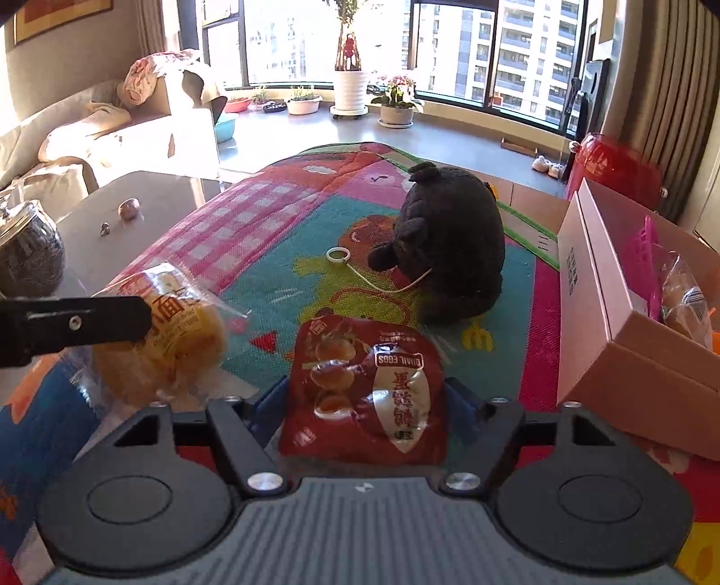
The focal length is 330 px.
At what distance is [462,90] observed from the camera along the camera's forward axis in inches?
89.95

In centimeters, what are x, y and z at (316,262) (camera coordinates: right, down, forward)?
(-3.4, -2.9, 23.1)

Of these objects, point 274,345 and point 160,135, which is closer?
point 274,345

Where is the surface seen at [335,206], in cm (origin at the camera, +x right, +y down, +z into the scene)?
(-2.5, -8.6, 28.6)

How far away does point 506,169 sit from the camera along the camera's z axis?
71.06 inches

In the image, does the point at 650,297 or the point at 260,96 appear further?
the point at 260,96

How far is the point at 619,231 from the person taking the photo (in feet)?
0.75

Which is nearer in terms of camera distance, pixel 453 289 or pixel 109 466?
pixel 109 466

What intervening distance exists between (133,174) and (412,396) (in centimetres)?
96.1

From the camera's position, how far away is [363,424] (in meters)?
0.12

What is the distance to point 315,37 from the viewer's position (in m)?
2.39

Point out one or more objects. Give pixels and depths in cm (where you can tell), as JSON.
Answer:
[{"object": "black plush toy", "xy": [450, 251], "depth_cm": 17.2}, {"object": "glass jar", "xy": [27, 251]}, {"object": "open pink cardboard box", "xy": [607, 324], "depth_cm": 11.9}, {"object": "red quail-egg packet", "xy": [364, 386], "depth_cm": 13.7}]

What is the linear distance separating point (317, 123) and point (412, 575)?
2.74 metres

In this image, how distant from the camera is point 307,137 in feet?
6.90

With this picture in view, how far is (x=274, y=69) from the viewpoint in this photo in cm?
280.1

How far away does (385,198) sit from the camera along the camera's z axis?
0.981ft

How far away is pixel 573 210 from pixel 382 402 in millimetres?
227

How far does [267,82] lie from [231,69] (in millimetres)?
617
